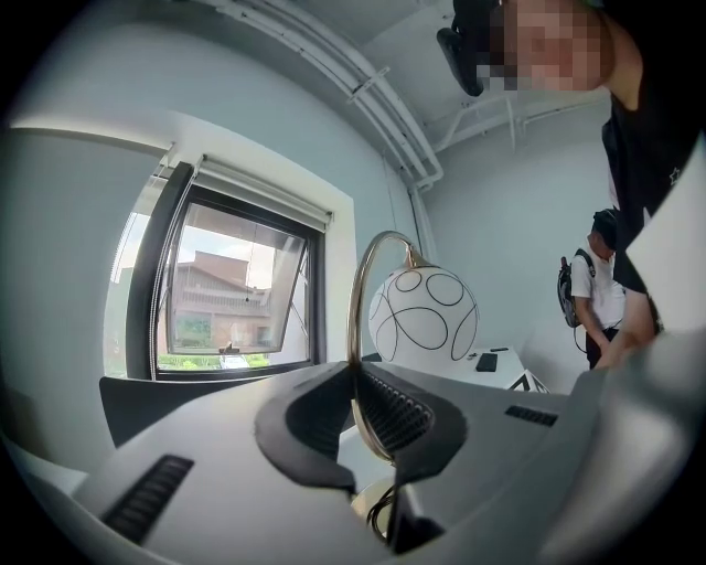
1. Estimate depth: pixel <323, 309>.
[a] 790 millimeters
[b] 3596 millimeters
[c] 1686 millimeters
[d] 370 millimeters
a
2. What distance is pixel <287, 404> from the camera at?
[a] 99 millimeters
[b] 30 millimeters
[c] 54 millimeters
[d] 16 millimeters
c
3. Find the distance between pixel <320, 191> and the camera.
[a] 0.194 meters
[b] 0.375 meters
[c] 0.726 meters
c
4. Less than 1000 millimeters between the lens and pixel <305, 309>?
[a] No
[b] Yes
b
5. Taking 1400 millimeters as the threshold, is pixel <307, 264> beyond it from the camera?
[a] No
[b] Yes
a
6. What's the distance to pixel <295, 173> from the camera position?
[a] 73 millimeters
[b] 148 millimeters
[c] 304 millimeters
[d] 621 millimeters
d
